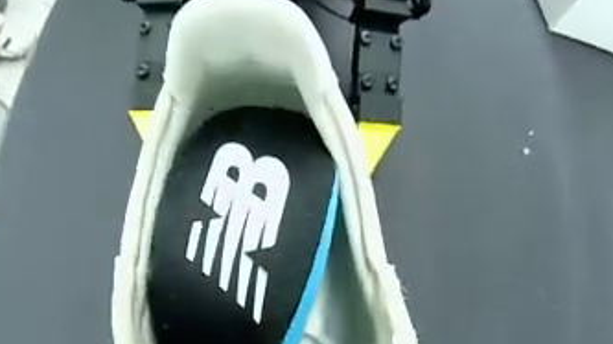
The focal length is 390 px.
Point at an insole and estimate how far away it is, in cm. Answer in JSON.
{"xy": [245, 217], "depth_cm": 11.9}
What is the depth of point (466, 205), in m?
0.199
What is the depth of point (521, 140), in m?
0.207
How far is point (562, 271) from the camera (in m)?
0.188
